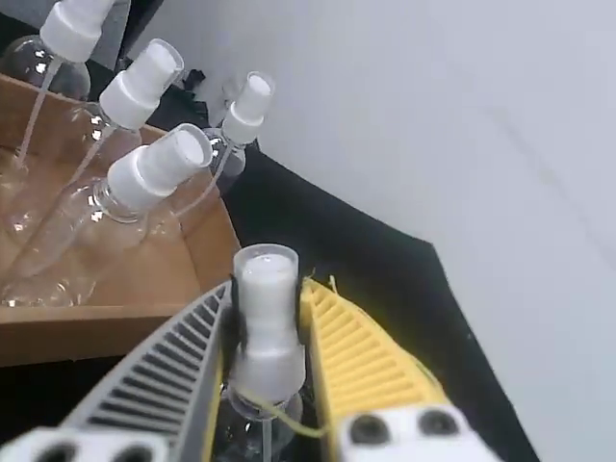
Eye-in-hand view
camera range gap the spot at 607,306 over the spot at 273,284:
54 centimetres
